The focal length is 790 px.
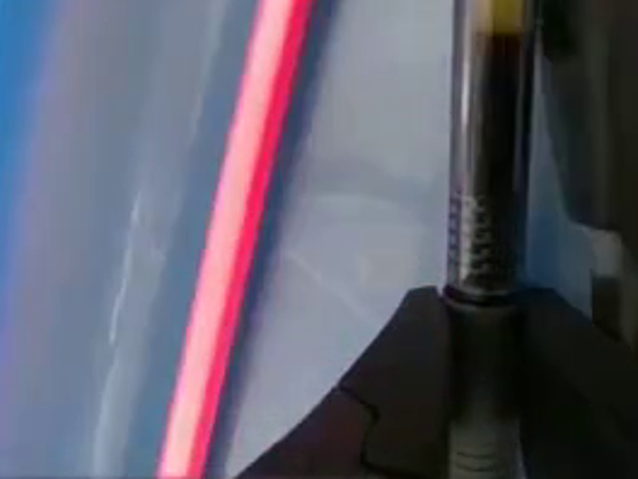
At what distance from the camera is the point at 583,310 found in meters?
0.095

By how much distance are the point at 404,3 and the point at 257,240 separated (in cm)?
3.9

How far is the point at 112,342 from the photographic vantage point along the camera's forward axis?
130 millimetres

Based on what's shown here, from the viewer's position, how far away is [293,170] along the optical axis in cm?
11.0

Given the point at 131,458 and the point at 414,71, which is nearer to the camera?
the point at 414,71

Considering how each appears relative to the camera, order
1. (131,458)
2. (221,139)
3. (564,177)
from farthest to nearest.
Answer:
(131,458) > (221,139) > (564,177)

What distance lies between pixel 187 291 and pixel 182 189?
1.5cm

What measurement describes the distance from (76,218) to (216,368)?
3.2 centimetres

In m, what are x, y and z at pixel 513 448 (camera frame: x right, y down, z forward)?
(0.024, 0.025, 0.094)

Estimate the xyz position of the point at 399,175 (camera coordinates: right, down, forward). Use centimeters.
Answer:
(1.1, -0.9, 10.3)

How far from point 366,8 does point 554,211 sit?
3.6 cm

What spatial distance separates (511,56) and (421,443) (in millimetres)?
40

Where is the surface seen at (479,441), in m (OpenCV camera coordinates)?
(0.019, 0.024, 0.092)

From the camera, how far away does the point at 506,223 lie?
0.084 metres

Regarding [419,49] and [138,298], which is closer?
[419,49]

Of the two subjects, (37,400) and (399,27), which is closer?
(399,27)

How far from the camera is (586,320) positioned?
9.0 centimetres

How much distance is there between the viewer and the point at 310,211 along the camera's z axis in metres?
0.110

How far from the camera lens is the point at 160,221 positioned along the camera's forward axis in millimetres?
119

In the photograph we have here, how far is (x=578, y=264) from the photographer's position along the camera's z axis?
8.9 centimetres

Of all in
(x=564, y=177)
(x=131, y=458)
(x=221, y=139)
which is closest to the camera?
(x=564, y=177)

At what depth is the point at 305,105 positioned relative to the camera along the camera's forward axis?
108 mm
